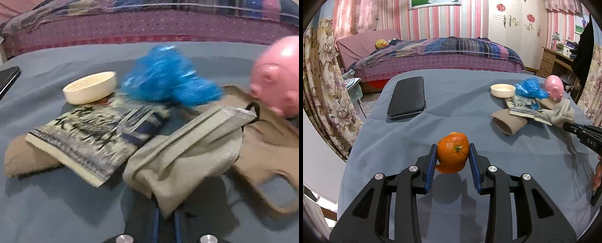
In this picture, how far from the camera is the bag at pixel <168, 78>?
19.2 centimeters
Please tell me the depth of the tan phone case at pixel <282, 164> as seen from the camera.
14.7 centimeters
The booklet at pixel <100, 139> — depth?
15.6 centimeters
